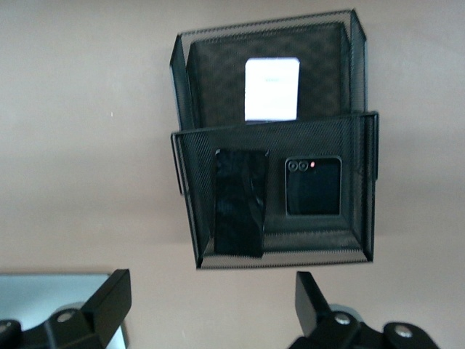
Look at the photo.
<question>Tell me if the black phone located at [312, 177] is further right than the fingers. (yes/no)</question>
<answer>yes</answer>
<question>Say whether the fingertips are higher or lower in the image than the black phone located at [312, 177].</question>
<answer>The fingertips are lower in the image.</answer>
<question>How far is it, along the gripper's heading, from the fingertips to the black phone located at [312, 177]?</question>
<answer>The black phone located at [312, 177] is 20.6 centimeters ahead.</answer>
